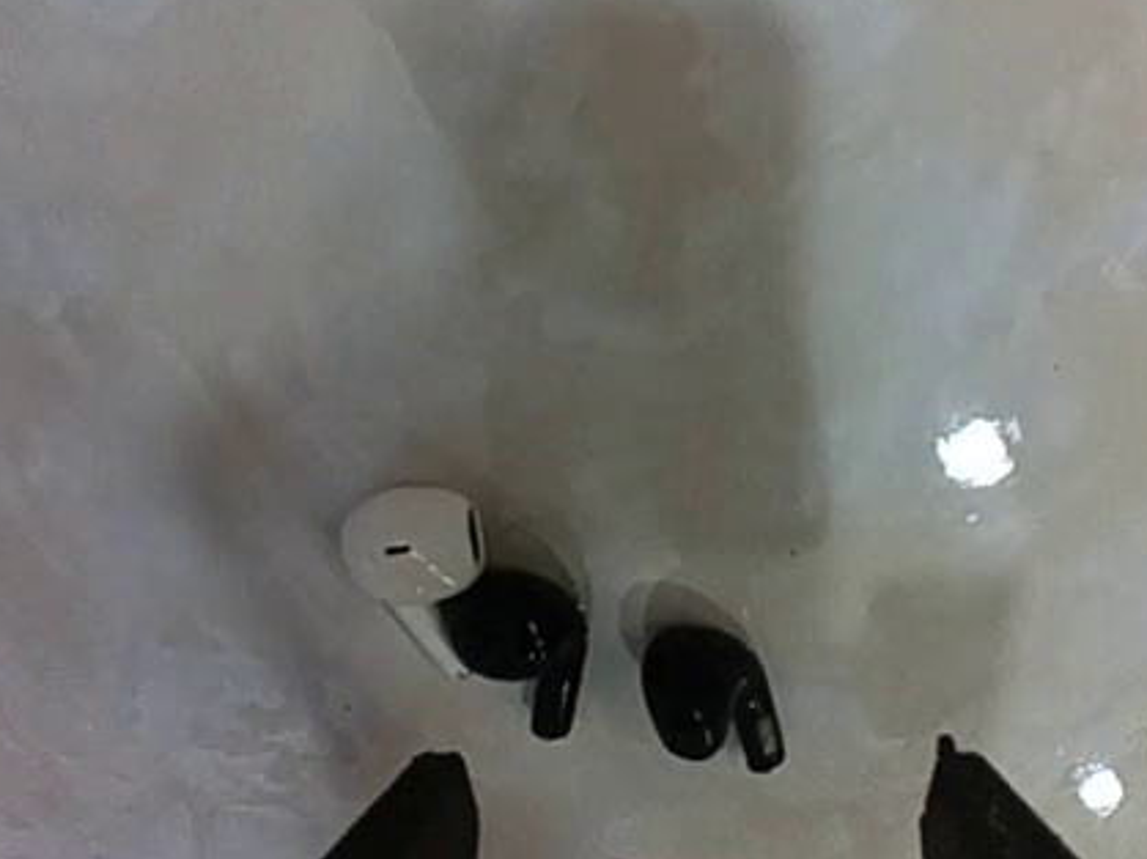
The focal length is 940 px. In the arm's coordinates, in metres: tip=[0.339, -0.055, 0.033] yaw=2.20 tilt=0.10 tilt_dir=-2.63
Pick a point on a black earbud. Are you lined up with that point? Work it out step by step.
Black earbud: pixel (706, 684)
Spot straight below the gripper: (695, 651)
Offset right in the image ~ 0.001 m
Offset up in the image ~ -0.003 m
Image right, in the arm's axes = (cos(yaw), sin(yaw)) = (cos(2.20), sin(2.20)) = (-0.589, 0.808)
Image up, in the arm's axes = (-sin(yaw), cos(yaw)) = (-0.808, -0.589)
Move = offset right * image right + offset up * image up = 0.001 * (-0.589, 0.808) + (-0.003) * (-0.808, -0.589) = (0.002, 0.003) m
Goal = tip + move = (0.339, -0.055) + (0.002, 0.003) = (0.341, -0.052) m
Length of the move = sqrt(0.002**2 + 0.003**2) = 0.004 m
Lined up (within 0.02 m)? 0.004 < 0.02, so yes
